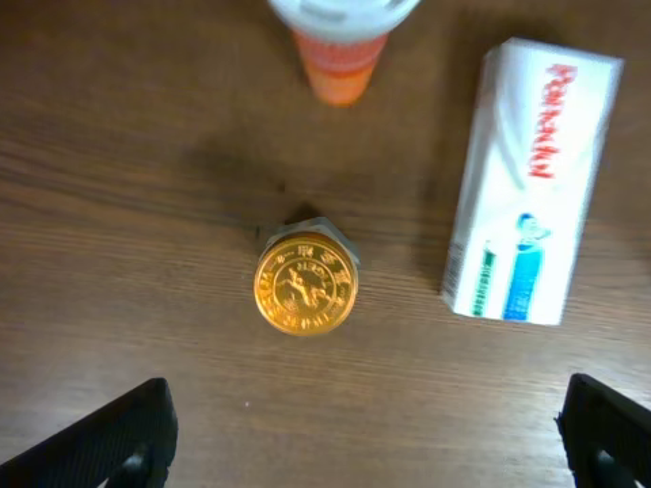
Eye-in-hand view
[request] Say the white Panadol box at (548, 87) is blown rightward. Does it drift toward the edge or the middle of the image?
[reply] the edge
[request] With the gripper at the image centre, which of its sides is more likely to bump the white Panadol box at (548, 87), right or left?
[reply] right
